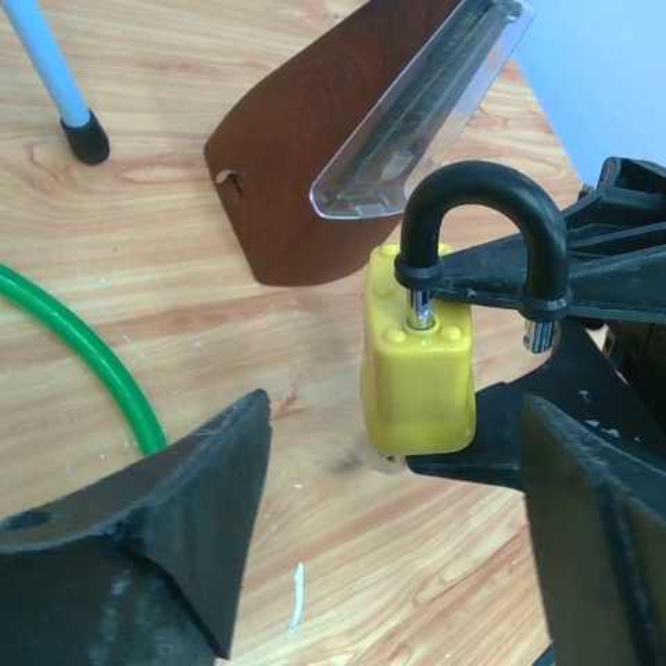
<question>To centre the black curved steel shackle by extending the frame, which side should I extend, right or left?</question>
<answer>right</answer>
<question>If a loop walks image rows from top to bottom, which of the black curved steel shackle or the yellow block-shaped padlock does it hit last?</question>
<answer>the yellow block-shaped padlock</answer>
